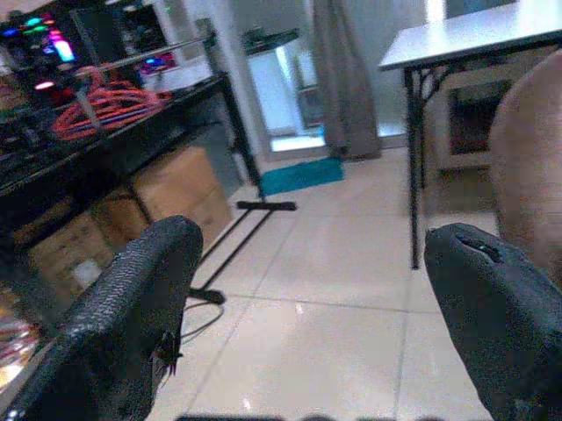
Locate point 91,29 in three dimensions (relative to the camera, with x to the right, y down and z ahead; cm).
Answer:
(-64.7, -60.6, 118.3)

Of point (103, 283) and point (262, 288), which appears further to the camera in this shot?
point (262, 288)

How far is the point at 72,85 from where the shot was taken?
3.353 ft

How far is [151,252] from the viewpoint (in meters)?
0.07

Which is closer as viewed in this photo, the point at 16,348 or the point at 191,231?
the point at 191,231

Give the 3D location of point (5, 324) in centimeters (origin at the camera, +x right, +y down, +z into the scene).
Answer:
(-74.4, 30.2, 94.7)

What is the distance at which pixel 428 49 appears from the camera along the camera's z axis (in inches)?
36.25

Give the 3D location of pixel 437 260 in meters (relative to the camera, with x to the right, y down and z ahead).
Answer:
(0.040, 0.013, 0.095)

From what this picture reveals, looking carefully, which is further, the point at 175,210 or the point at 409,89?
the point at 175,210

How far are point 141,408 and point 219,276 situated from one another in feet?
4.54

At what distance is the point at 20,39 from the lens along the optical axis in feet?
3.86

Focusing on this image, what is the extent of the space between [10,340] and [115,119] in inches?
26.50

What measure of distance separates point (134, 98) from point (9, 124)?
455 millimetres

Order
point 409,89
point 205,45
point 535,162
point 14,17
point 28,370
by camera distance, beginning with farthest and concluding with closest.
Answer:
point 205,45
point 14,17
point 409,89
point 535,162
point 28,370

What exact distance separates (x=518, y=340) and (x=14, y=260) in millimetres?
1151

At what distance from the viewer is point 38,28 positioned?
117.1 centimetres

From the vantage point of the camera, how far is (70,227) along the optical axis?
1310mm

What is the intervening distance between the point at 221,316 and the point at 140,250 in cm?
123.0

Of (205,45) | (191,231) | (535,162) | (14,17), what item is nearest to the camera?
(191,231)

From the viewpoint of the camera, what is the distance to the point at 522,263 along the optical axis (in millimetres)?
73

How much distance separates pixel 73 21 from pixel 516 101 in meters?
1.27

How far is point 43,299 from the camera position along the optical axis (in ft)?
3.25

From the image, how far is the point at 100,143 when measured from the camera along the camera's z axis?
3.559 feet
